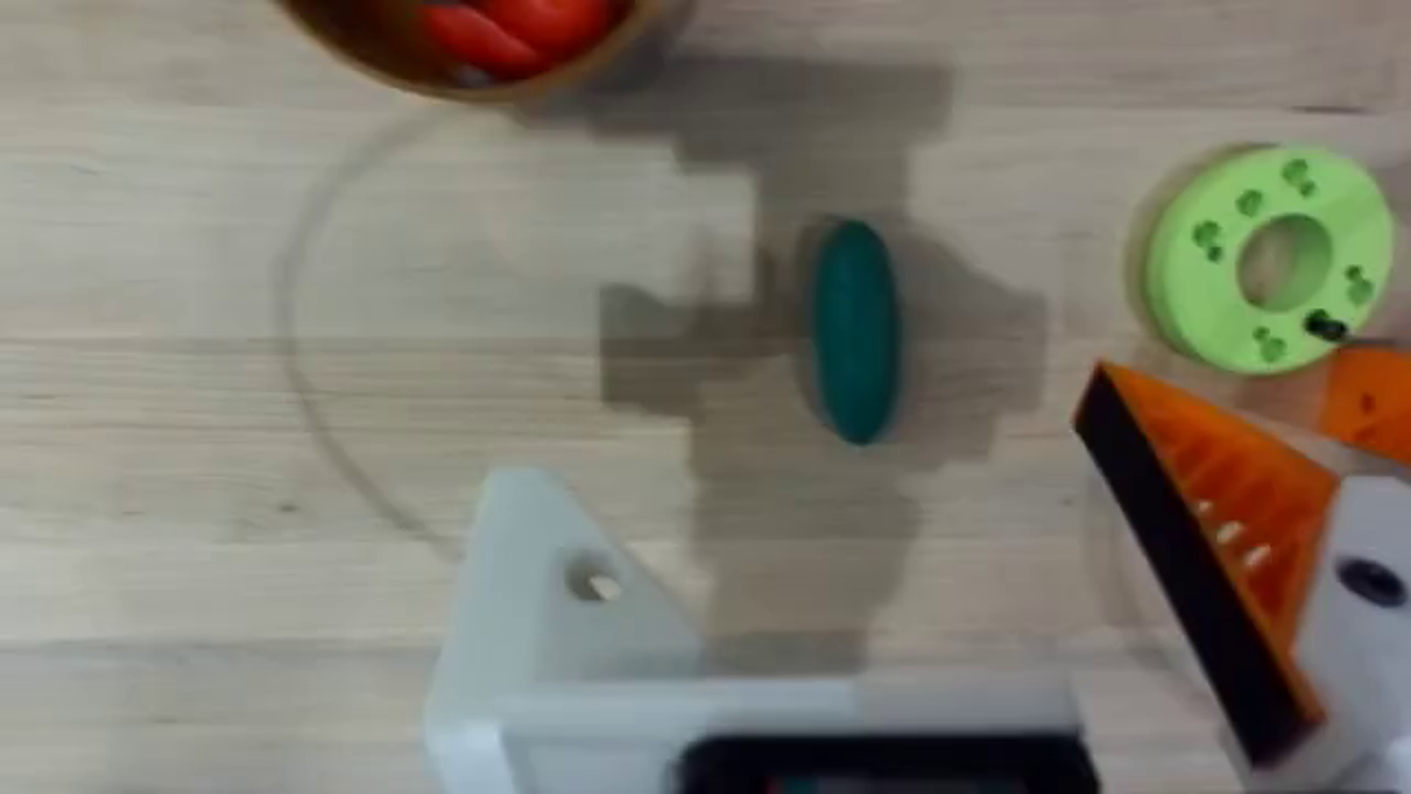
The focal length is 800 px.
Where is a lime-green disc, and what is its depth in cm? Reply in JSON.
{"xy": [1301, 188], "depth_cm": 31.2}
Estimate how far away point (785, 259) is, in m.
0.340
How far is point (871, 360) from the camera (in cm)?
30.7
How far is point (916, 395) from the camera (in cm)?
34.5
